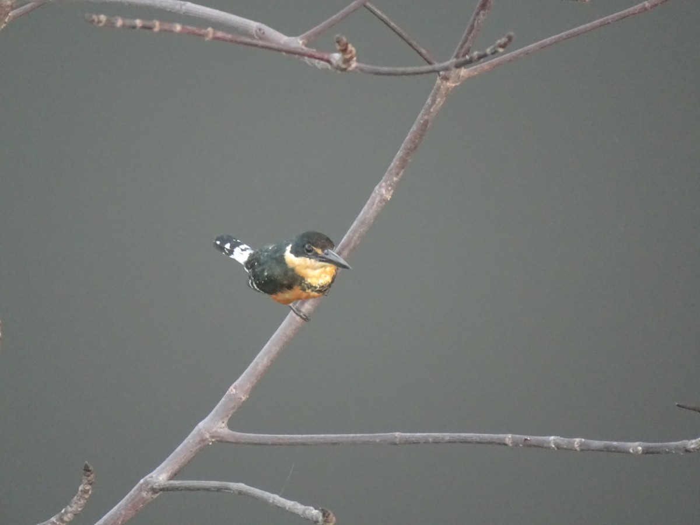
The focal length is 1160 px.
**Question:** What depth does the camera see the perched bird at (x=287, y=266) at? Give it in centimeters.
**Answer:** 90.7cm

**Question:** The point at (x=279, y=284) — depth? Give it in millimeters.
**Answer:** 917mm

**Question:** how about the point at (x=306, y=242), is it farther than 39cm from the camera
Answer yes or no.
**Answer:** yes

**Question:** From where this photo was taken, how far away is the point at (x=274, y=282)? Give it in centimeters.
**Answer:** 92.3cm

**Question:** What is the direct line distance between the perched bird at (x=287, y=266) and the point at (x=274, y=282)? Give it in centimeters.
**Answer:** 2.3cm

